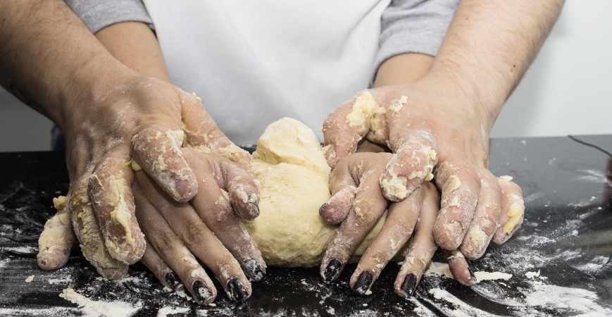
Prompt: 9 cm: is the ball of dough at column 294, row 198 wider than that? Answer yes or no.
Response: yes

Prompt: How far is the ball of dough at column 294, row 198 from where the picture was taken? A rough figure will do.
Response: about 82 cm

